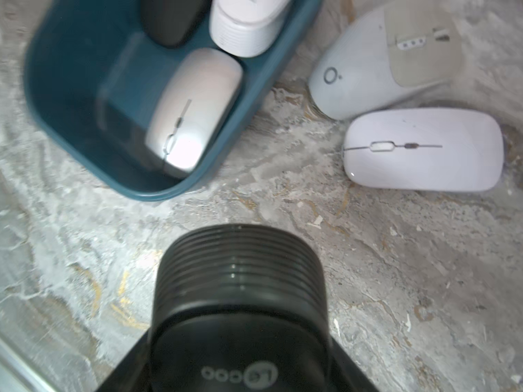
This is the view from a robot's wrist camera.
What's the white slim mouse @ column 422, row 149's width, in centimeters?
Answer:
5.8 centimeters.
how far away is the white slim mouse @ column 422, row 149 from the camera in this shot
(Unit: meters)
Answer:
0.171 meters.
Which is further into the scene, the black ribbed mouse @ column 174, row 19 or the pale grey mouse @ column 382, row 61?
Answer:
The black ribbed mouse.
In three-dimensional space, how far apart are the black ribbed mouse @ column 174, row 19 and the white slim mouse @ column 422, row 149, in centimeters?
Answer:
23.1 centimeters.
